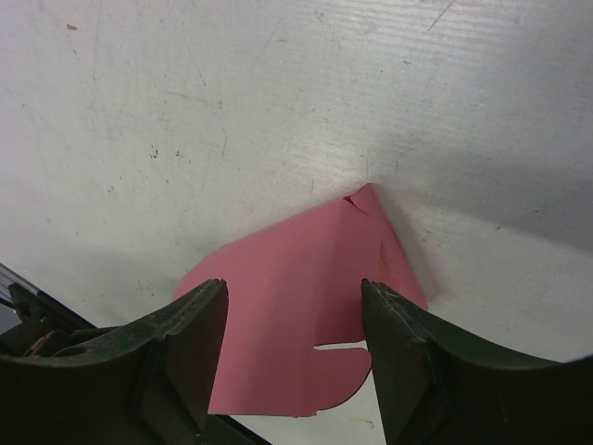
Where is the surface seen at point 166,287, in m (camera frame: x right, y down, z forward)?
(-0.122, 0.063, 0.346)

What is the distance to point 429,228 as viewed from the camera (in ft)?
0.640

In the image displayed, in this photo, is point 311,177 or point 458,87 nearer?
point 458,87

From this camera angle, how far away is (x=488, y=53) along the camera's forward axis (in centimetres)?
15.2

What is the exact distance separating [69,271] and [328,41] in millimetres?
418

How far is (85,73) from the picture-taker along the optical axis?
0.931 ft

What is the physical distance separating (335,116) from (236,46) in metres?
0.072

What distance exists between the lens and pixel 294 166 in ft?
0.730

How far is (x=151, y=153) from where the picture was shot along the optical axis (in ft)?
0.925

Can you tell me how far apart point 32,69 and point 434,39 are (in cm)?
33.4

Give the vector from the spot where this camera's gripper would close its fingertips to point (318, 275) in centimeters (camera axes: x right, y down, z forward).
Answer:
(1.3, 0.5, 0.7)

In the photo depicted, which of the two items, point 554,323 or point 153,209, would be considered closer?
point 554,323

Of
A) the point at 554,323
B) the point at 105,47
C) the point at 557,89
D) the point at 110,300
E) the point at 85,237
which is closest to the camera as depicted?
the point at 557,89

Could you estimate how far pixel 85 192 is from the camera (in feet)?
1.152

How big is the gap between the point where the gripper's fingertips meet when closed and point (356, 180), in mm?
79

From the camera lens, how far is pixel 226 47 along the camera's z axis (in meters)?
0.213

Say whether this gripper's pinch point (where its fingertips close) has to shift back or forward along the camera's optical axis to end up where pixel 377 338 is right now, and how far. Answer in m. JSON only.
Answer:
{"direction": "back", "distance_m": 0.033}

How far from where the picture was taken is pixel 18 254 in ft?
1.646

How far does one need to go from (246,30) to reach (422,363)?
7.61 inches

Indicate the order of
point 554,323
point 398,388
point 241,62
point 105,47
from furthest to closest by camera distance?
point 105,47 > point 241,62 > point 554,323 > point 398,388

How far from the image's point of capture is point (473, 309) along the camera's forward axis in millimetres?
201

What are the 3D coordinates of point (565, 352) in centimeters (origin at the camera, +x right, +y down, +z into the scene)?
(13.9, 6.7, 18.5)

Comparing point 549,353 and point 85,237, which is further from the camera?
point 85,237

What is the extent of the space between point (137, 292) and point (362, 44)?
32.3 cm

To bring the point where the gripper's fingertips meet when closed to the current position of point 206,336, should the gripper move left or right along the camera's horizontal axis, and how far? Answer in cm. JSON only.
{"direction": "left", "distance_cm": 2.5}

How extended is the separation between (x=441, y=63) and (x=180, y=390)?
0.164 m

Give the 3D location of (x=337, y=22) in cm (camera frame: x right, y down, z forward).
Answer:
(2.1, -9.7, 17.7)
